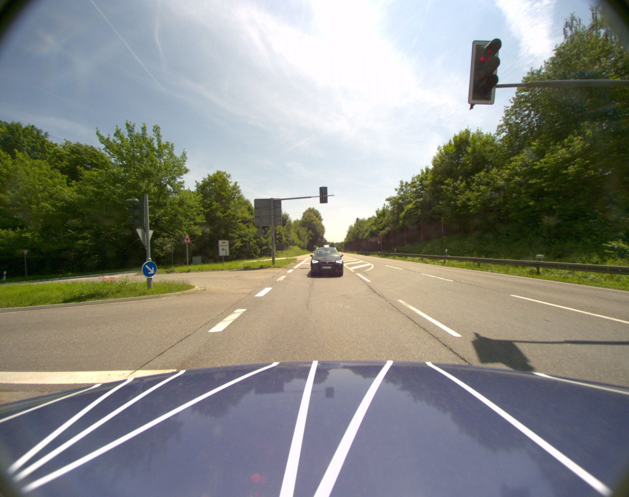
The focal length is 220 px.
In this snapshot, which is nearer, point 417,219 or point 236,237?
point 417,219

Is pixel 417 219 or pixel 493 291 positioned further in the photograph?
pixel 417 219

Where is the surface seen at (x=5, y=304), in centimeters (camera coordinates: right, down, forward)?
(-984, 169, 700)

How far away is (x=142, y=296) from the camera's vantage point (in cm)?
745

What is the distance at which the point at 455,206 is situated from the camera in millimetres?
22914

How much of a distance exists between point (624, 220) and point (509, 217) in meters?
5.69

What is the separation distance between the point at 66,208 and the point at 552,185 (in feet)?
136

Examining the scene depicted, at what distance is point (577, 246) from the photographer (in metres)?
12.1

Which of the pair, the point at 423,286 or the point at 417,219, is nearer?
the point at 423,286

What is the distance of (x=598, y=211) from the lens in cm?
1215

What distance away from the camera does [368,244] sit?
180ft

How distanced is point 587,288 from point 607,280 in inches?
87.7

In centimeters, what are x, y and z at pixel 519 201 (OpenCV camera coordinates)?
(1432, -345, 1553)

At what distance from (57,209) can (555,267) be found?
3947cm

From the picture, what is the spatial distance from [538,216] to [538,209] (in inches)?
50.0

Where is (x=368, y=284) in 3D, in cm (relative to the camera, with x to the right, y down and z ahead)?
(228, 145, 948)

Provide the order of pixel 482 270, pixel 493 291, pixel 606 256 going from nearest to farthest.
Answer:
pixel 493 291
pixel 606 256
pixel 482 270

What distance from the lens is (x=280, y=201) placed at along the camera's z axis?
60.0ft

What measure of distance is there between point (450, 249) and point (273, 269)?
18.2m

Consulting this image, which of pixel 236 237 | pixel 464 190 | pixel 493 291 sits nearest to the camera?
pixel 493 291

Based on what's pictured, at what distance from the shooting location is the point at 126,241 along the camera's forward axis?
30.7 m

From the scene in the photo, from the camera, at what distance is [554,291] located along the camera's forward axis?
315 inches

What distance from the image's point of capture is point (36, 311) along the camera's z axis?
651 cm
